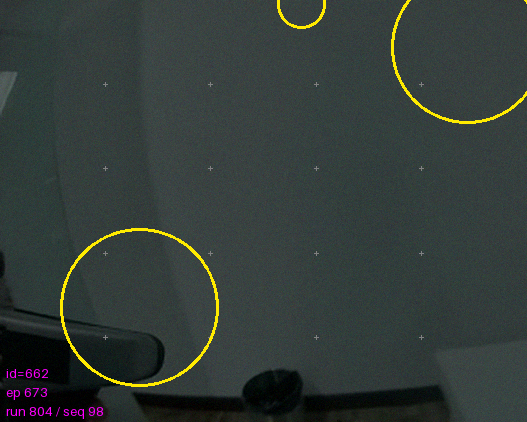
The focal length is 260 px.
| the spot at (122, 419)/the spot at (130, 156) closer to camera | the spot at (122, 419) |
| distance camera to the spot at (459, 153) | 29 inches |
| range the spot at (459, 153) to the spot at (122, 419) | 64 inches |
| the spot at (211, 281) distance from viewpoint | 42 inches |
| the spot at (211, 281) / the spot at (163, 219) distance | 13 inches |
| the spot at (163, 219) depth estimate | 44 inches |
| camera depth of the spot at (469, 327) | 29 inches |
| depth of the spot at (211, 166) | 40 inches |
